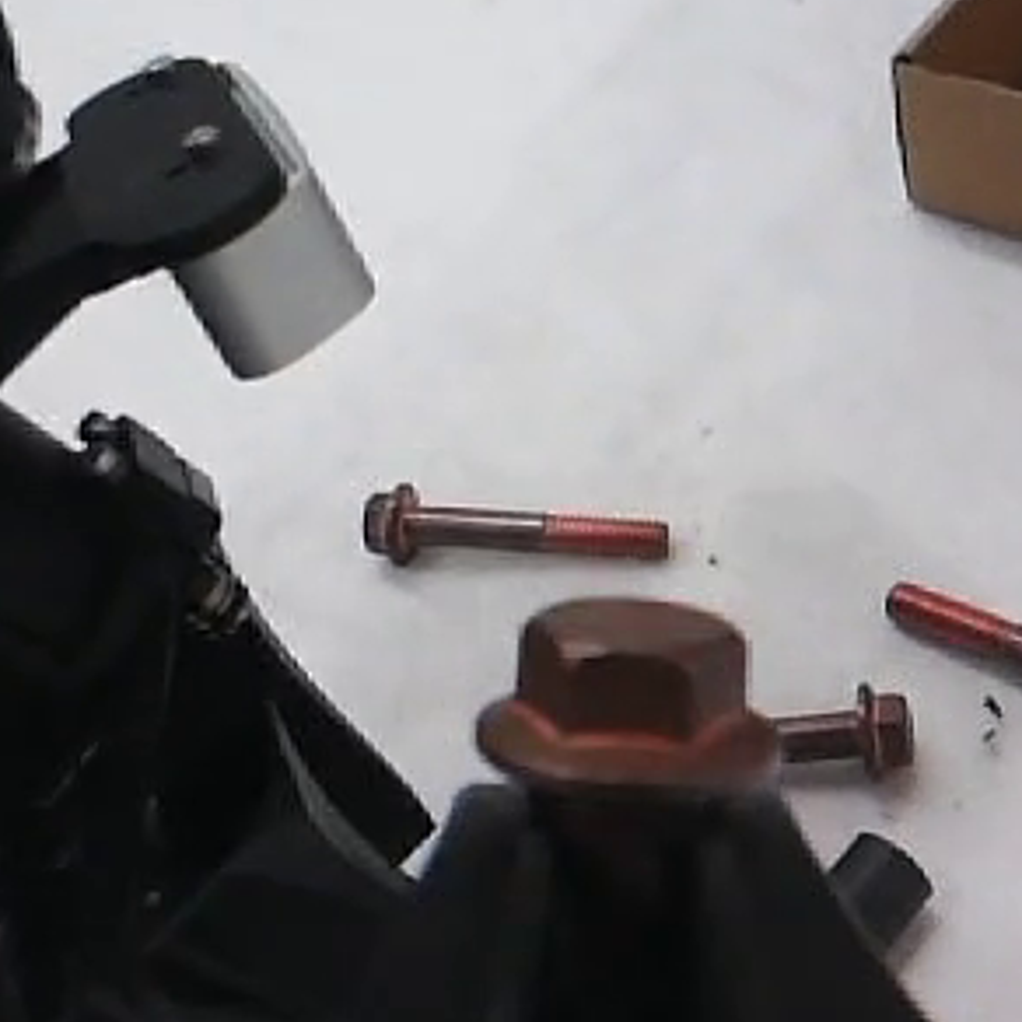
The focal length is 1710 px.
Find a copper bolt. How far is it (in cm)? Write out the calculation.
Pixel: (397, 523)
Opposite edges: (365, 525), (666, 525)
Size in pixels = 666 - 365 = 301 px
Actual size ≈ 7.2 cm
Depth = focal length × actual size / size in pixels = 1710 × 7.2 / 301 = 40.9 cm
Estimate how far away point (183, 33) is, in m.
0.592
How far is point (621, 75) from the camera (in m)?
0.527
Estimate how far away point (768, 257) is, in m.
0.460
